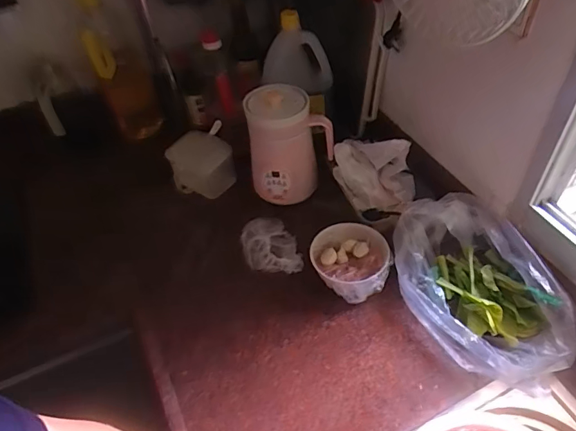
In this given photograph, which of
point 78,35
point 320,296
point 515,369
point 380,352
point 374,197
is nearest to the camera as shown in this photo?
point 515,369

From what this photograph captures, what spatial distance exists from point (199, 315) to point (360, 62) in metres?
0.540

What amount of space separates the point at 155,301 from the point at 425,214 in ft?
1.479

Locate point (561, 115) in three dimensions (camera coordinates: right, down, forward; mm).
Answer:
(330, -120, 503)

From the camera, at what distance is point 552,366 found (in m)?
0.528

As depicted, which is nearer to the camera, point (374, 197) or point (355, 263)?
point (355, 263)

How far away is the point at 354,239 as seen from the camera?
0.690m

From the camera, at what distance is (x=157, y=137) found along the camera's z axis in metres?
0.993

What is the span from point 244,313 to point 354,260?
0.630 ft

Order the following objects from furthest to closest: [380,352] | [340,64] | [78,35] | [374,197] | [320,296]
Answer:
[78,35] > [340,64] > [374,197] > [320,296] > [380,352]

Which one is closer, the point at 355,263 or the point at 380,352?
the point at 380,352

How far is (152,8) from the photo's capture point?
1.004 m

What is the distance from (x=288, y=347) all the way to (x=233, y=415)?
12.0 cm

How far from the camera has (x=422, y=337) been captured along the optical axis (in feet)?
2.039

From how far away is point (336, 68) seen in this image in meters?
0.842

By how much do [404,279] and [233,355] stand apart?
0.922 ft

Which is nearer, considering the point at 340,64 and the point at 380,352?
the point at 380,352

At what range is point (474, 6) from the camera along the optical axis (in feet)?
1.481

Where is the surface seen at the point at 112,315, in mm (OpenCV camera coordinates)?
(-276, 161, 716)

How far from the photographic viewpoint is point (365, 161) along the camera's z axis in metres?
0.772

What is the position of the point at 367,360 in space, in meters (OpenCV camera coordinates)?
(0.115, 0.210, 0.604)

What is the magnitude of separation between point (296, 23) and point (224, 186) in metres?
0.334

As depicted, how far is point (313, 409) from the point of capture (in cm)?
56.4
